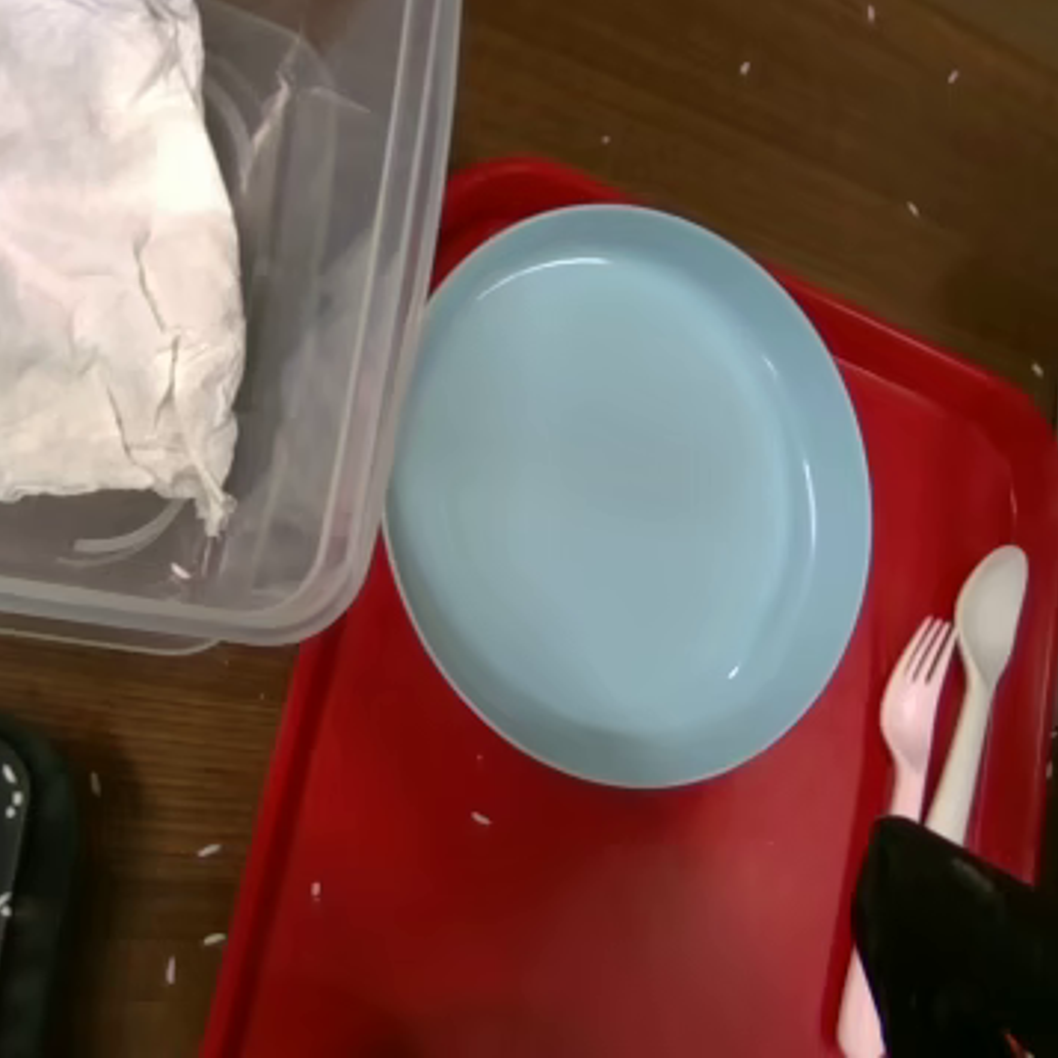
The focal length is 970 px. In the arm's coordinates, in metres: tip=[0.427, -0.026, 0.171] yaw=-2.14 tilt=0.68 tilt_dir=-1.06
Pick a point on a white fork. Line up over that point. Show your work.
White fork: at (917, 677)
Where the gripper would land: (158, 729)
Offset right in the image ≈ 0.275 m
Offset up in the image ≈ 0.014 m
Image right, in the arm's axes = (cos(yaw), sin(yaw)) = (cos(-2.14), sin(-2.14)) = (-0.539, -0.842)
Image up, in the arm's axes = (-sin(yaw), cos(yaw)) = (0.842, -0.539)
Move = offset right × image right + offset up × image up = 0.275 × (-0.539, -0.842) + 0.014 × (0.842, -0.539) = (-0.136, -0.239) m
New position = tip + move = (0.427, -0.026) + (-0.136, -0.239) = (0.291, -0.265) m
Distance to move = √((-0.136)² + (-0.239)²) = 0.275 m
Lined up before moving (within 0.02 m)? 0.275 ≥ 0.02, so no
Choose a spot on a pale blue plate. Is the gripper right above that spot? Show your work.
Pale blue plate: at (626, 496)
Where the gripper would land: (158, 729)
Offset right in the image ≈ 0.150 m
Offset up in the image ≈ 0.074 m
Image right, in the arm's axes = (cos(yaw), sin(yaw)) = (cos(-2.14), sin(-2.14)) = (-0.539, -0.842)
Image up, in the arm's axes = (-sin(yaw), cos(yaw)) = (0.842, -0.539)
Move = offset right × image right + offset up × image up = 0.150 × (-0.539, -0.842) + 0.074 × (0.842, -0.539) = (-0.019, -0.166) m
New position = tip + move = (0.427, -0.026) + (-0.019, -0.166) = (0.408, -0.192) m
Distance to move = √((-0.019)² + (-0.166)²) = 0.167 m
Lined up (within 0.02 m)? 0.167 ≥ 0.02, so no
